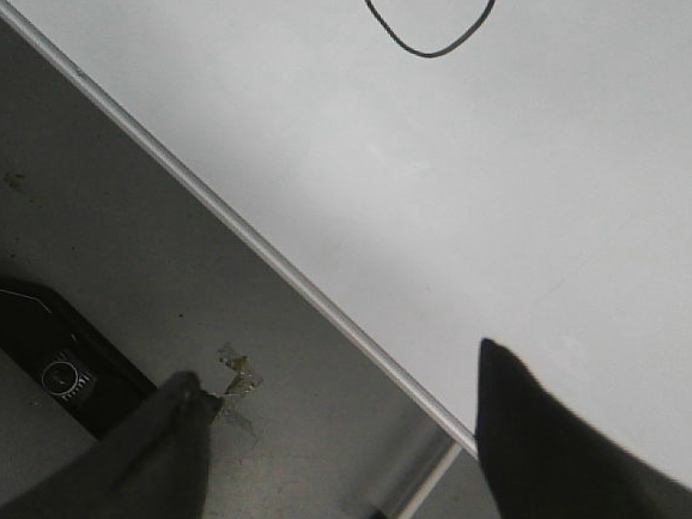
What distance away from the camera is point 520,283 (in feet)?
1.216

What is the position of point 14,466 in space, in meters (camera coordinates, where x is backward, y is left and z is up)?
(-0.679, 0.379, -0.237)

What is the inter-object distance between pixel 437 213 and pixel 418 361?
5.12 inches

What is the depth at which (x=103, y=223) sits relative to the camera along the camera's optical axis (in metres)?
1.108

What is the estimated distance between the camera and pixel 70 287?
1078 mm

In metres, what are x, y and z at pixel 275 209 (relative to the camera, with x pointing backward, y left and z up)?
(-0.436, 0.052, 0.037)

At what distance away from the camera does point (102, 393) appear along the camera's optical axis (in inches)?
36.57

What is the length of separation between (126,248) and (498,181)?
91.6cm

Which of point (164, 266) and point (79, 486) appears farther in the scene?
point (164, 266)

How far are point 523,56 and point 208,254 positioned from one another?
905 mm

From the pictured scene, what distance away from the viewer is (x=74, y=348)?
0.952 meters

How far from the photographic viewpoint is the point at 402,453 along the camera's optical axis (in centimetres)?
113.4

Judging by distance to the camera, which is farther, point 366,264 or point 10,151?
point 10,151

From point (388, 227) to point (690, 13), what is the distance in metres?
0.202

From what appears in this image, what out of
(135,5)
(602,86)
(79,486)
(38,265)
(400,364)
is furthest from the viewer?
(38,265)

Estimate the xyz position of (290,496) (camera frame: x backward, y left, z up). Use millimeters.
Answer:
(-1087, 102, -432)

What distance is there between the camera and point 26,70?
1131 millimetres

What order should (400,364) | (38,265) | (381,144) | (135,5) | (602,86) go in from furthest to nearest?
1. (38,265)
2. (400,364)
3. (135,5)
4. (381,144)
5. (602,86)

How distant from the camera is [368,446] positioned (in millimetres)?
1125

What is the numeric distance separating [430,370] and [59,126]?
0.973m

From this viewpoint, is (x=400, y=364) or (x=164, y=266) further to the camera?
(x=164, y=266)

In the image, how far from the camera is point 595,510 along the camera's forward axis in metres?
0.070

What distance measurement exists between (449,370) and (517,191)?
15.8cm
